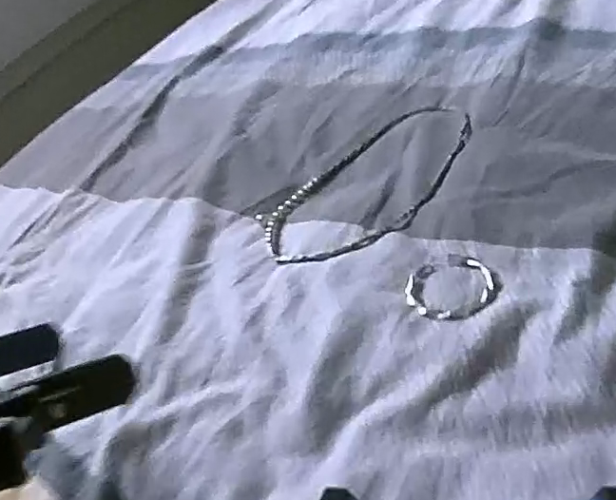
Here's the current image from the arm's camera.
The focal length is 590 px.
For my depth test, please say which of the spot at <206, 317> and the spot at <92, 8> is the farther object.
the spot at <92, 8>

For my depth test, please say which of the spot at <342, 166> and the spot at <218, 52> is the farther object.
the spot at <218, 52>

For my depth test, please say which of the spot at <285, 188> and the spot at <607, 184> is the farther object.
the spot at <285, 188>

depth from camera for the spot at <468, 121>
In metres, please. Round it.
around 0.35 m

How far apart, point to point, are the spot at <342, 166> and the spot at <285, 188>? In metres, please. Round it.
around 0.04 m

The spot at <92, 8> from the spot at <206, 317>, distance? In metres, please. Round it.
around 1.34 m

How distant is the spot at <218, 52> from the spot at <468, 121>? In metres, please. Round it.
around 0.43 m

